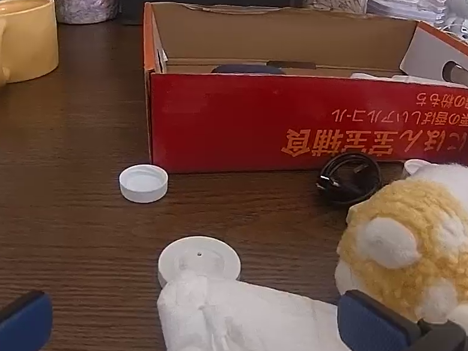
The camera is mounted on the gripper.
Trimming the picture strip by strip from its top, does the yellow mug survive longer than the white disc? Answer: No
Splitting the photo down the middle, which half would be wrong to throw away if the part of the open red cardboard box seen at <342, 125> is needed, left or right? Answer: Right
For an observer opposite the camera and looking at it, does the yellow mug appear to the right of the white disc? Answer: Yes
If this photo were rotated a quarter turn counterclockwise, would the yellow-and-white plush toy end up below or above the yellow mug? Answer: Above
If a person has spotted the white disc, is looking leftward in the picture the right advice for finding the yellow-and-white plush toy? Answer: No
If the image is read out row by row starting from the top, is the yellow mug reached before the yellow-and-white plush toy? Answer: Yes
